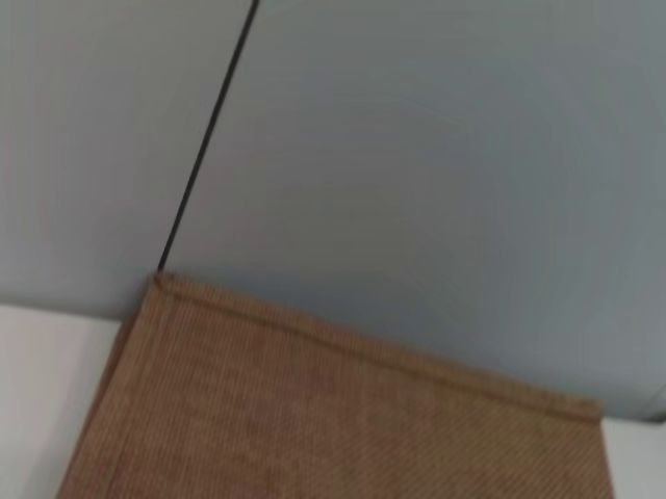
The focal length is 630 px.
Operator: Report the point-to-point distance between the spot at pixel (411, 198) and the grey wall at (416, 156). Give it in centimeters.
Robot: 3.3 cm
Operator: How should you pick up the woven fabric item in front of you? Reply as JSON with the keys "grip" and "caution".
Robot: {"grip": "pinch the hemmed edge gently and lift slowly", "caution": "avoid snagging the weave or scraping the panel behind it"}
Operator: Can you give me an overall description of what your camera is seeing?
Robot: I see a brown, woven-looking item with a stitched edge lying on a white surface. Behind it is a plain, smooth grey surface split by a thin dark slanted line. The picture is a little blurry, and no other objects stand out.
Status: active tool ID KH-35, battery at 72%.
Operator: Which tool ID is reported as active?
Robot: The active tool ID is KH-35.
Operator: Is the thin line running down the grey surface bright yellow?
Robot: No, it's dark, almost black.
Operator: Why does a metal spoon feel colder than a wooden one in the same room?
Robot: Metal conducts heat away from your hand faster than wood does, so it feels colder even at the same temperature.
